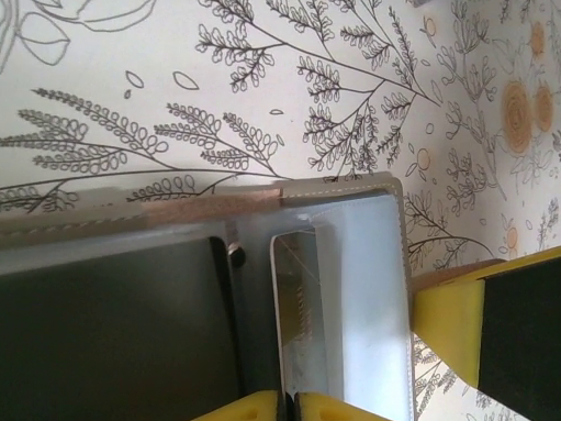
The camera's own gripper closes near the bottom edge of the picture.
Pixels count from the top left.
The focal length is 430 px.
How far ahead, along the approach direction, is the thin credit card at (299, 310) from the gripper fingers (centimetres)? Leave out the unit.
3.7
Is the thin credit card at (299, 310) left or right of the gripper, and by how much (centimetres)?
0.3 to the right
